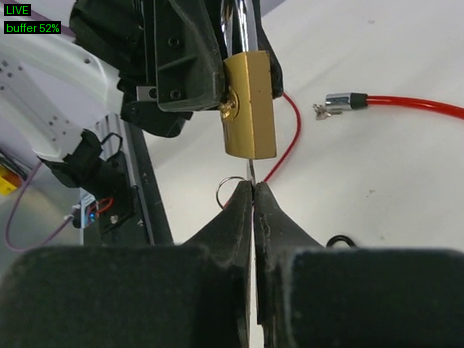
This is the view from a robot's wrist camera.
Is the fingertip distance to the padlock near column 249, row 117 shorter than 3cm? No
